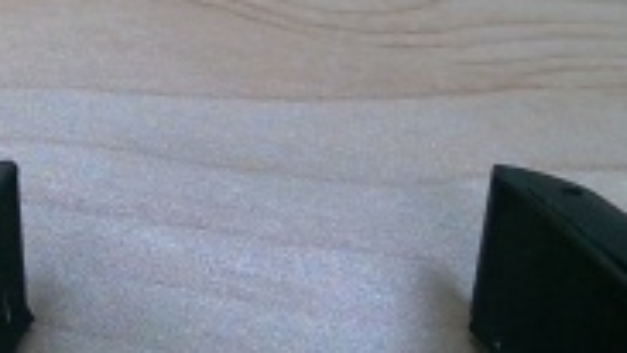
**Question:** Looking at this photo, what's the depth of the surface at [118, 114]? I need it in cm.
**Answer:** The depth is 11.9 cm.

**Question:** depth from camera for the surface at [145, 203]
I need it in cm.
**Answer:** It's about 11.2 cm away.

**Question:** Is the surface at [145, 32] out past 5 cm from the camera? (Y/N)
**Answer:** Y

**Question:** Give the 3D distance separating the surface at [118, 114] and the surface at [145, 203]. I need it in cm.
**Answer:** It comes to 1.7 cm.

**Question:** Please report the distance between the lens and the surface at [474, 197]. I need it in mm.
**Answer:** I'd say 121 mm.

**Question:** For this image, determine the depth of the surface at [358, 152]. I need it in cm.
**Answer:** About 12.2 cm.

